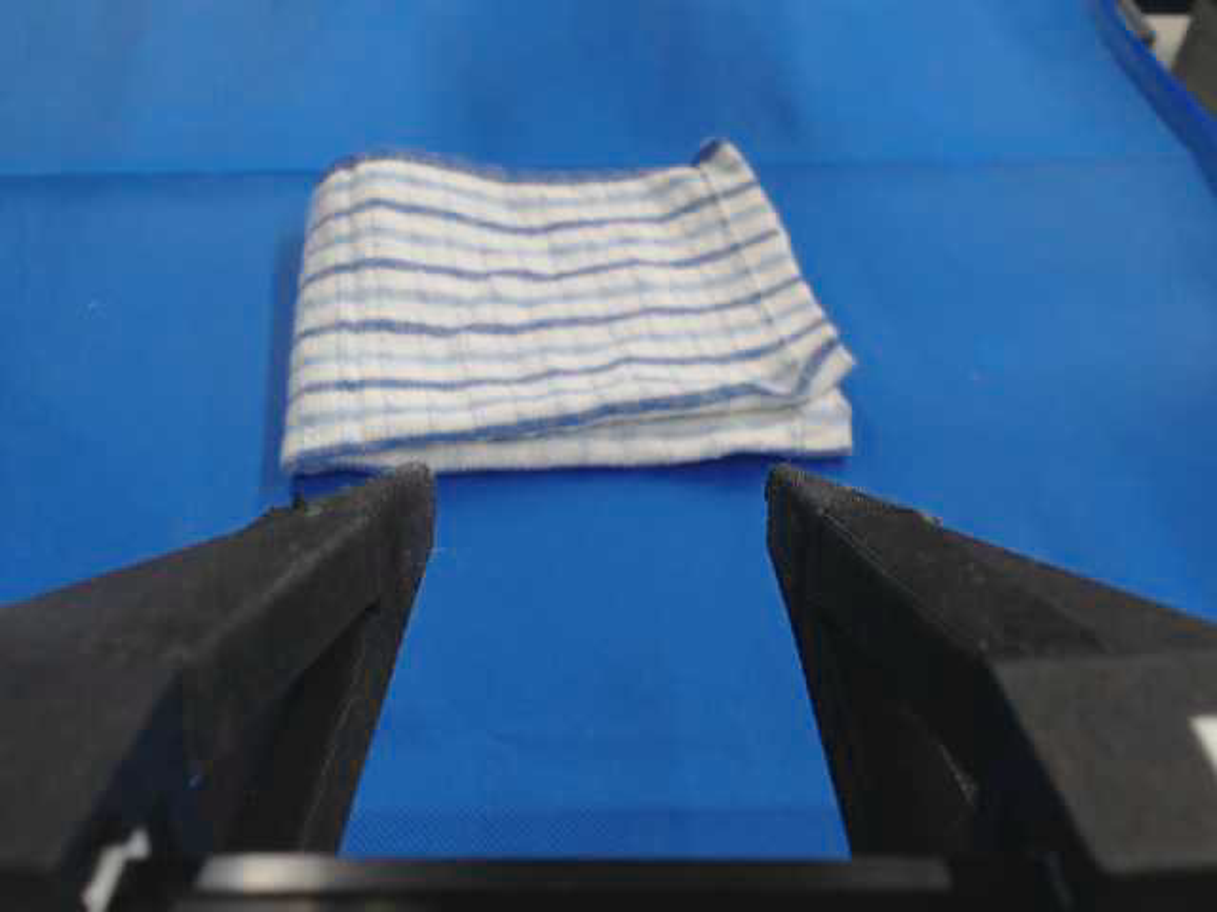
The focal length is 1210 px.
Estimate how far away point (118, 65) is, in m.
0.543
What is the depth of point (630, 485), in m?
0.378
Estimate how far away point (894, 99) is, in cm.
54.6
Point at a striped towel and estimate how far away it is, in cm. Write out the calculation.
Pixel: (497, 322)
Edge pixels: (297, 319), (812, 296)
Span in pixels = sqrt((812 - 297)^2 + (319 - 296)^2) = 516 px
Real span ≈ 17.5 cm
Depth = focal length * real span / span in pixels = 1210 * 17.5 / 516 = 41.0 cm
